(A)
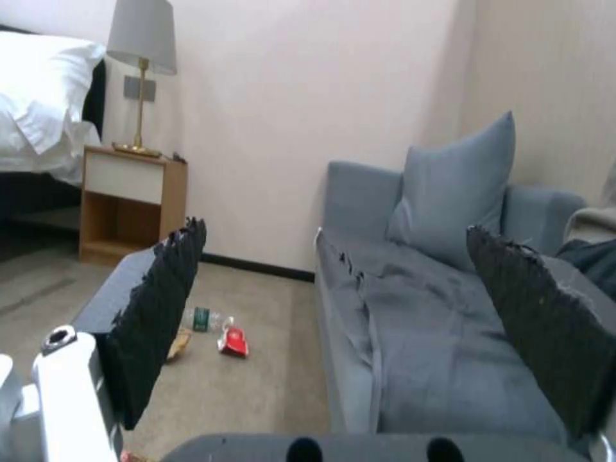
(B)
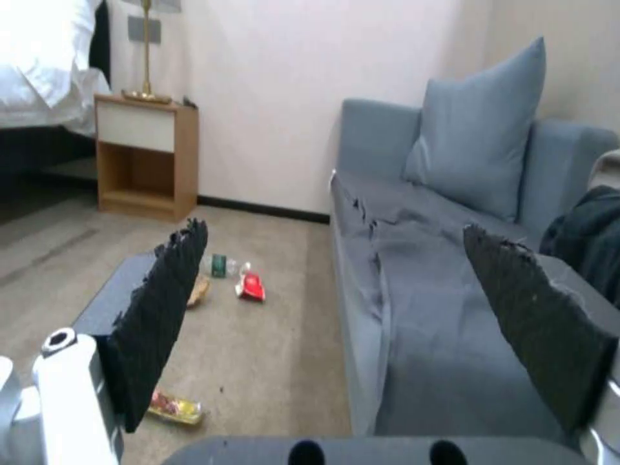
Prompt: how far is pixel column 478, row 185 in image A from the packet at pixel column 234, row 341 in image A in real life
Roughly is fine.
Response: approximately 1.0 m

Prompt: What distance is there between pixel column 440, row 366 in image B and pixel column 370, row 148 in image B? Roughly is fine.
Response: approximately 1.4 m

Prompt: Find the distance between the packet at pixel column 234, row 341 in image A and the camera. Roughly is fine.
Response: approximately 1.1 m

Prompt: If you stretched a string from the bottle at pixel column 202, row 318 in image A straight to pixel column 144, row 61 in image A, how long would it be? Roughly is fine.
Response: approximately 1.0 m

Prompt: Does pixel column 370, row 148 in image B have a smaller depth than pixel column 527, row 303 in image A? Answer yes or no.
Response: no

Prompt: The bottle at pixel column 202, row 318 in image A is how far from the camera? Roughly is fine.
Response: approximately 1.2 m

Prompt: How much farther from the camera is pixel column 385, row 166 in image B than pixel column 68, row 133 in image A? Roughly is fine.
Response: 0.4 m

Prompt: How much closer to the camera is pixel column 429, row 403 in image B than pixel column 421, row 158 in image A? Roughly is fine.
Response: 1.2 m

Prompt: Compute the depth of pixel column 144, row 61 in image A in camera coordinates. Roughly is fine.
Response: approximately 1.5 m

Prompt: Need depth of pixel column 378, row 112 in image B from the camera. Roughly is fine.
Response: approximately 1.7 m

